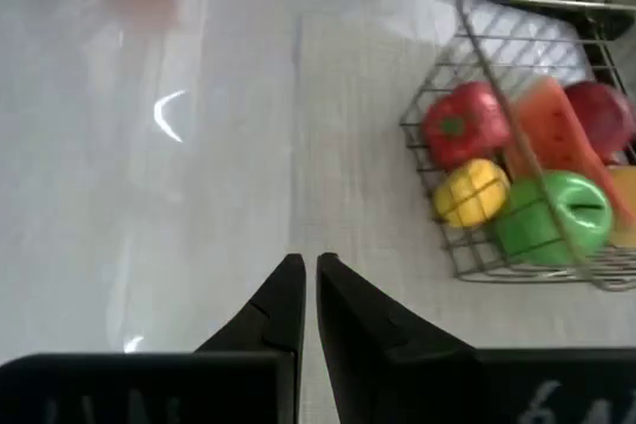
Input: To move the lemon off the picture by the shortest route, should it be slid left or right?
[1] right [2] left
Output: 1
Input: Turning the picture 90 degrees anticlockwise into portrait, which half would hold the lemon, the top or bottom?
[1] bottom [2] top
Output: 2
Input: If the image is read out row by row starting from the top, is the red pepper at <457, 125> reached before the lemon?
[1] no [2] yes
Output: 2
